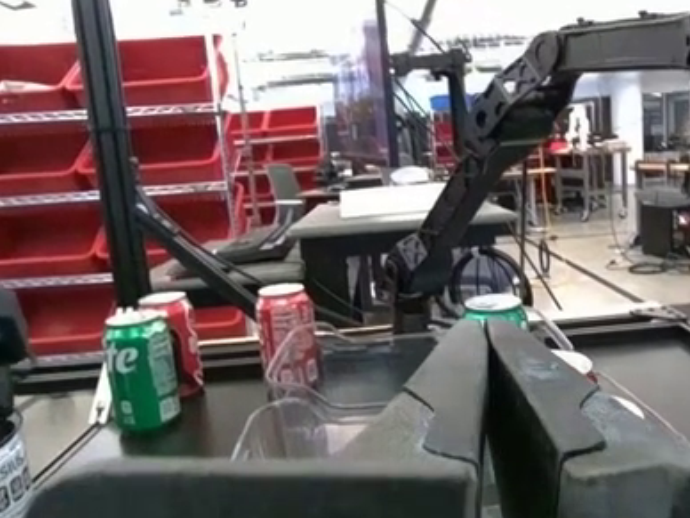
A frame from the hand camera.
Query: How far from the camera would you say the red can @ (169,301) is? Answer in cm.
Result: ~69.2 cm
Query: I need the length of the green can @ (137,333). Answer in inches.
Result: ~5.2 in
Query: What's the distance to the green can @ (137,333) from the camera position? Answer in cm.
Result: ~61.3 cm
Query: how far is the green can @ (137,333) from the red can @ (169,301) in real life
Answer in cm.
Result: ~8.4 cm
